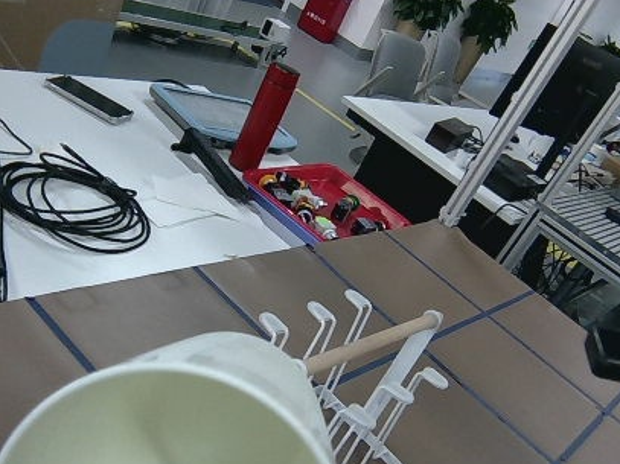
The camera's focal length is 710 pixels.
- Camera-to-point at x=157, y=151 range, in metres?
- 1.343 m
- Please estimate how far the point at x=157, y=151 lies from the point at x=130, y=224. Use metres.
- 0.305 m
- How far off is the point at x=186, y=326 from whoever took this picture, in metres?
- 0.807 m
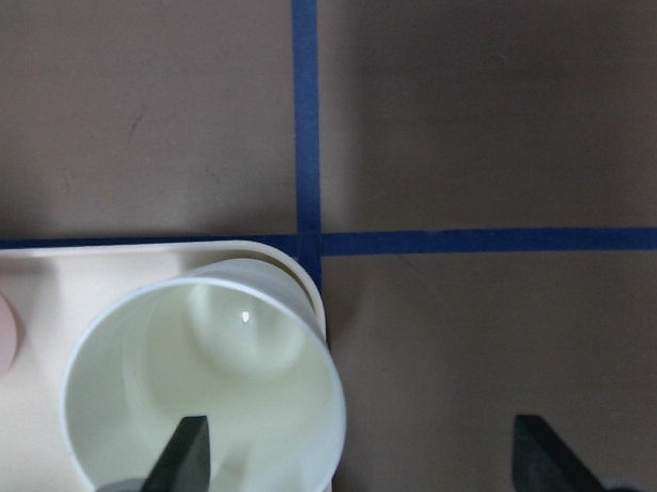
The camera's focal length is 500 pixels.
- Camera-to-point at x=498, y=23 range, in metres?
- 0.199 m
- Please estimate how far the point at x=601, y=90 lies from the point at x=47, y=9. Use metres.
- 0.224 m
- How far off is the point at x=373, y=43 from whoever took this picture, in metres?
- 0.199 m
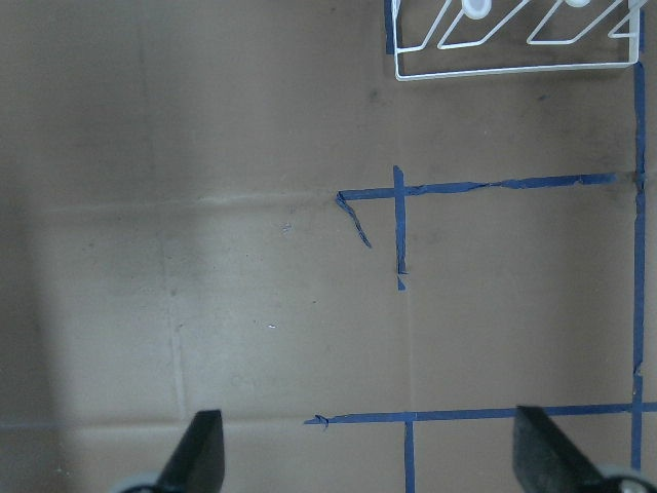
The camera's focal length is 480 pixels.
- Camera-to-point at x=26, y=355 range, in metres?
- 0.530 m
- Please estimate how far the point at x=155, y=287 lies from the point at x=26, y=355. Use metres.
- 0.171 m
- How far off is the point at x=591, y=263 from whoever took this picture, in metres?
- 0.486 m
